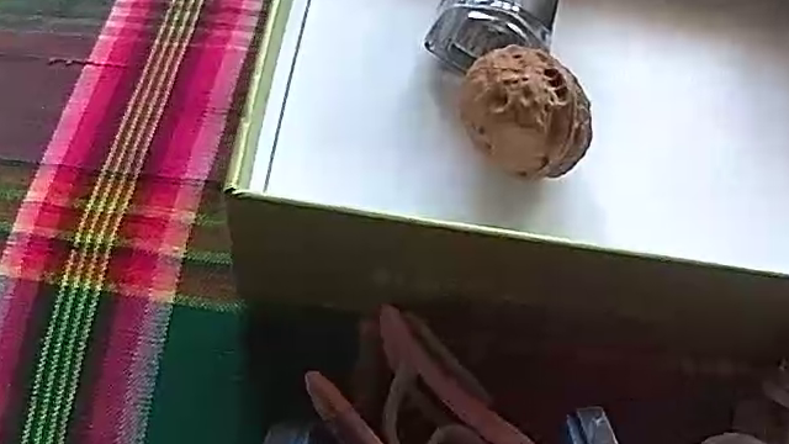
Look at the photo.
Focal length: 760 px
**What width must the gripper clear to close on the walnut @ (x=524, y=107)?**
About 1.1 inches.

